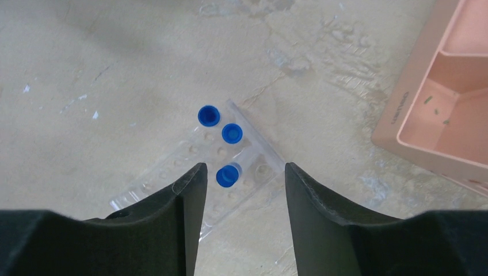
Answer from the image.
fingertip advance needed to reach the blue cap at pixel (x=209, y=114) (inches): 1
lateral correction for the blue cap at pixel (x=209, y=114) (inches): left 1
